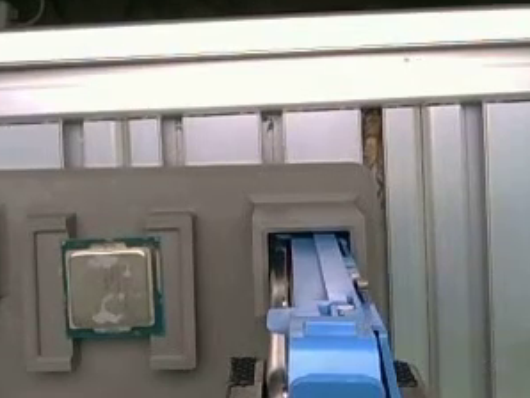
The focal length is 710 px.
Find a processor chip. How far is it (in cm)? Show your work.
Location: (111, 272)
Edge pixels: (65, 289), (159, 286)
Apparent span = sqrt((159 - 65)^2 + (289 - 286)^2) = 94 px
True span: about 3.6 cm
Depth = focal length * true span / apparent span = 710 * 3.6 / 94 = 27.2 cm
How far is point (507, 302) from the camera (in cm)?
28.2
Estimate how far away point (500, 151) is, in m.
0.281
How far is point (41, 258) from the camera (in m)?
0.267
